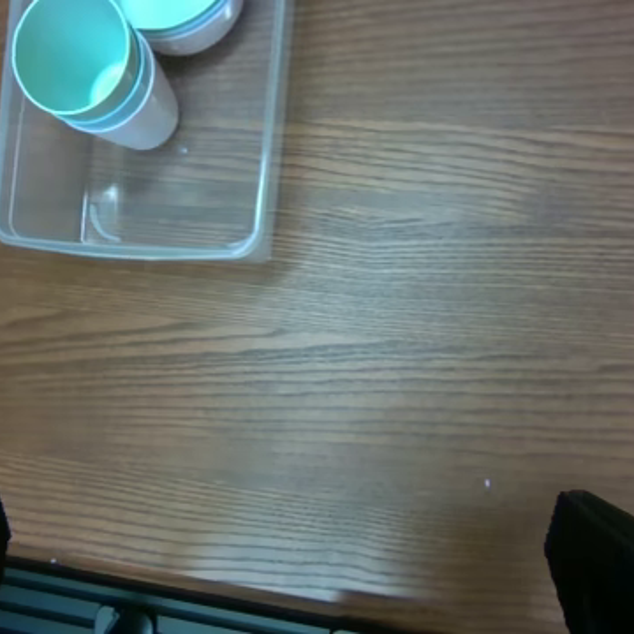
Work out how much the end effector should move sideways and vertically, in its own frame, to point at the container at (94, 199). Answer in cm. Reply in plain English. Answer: Move the gripper 14.5 centimeters to the left and 3.7 centimeters down.
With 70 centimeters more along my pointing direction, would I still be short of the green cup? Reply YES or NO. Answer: NO
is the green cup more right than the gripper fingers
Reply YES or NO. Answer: NO
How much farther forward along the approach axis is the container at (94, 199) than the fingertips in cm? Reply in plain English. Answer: The container at (94, 199) is 39.2 centimeters ahead.
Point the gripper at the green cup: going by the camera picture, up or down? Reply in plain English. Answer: Up from the camera's view.
